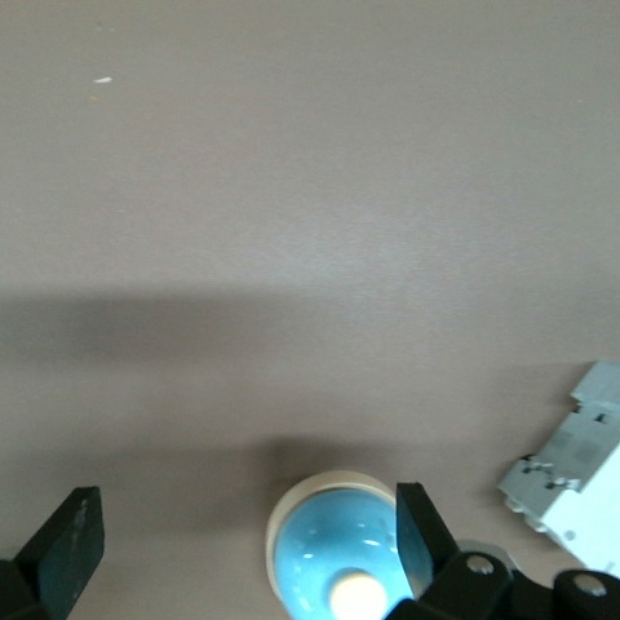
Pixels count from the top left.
Tell me if the grey-white breaker is further right than the fingers. yes
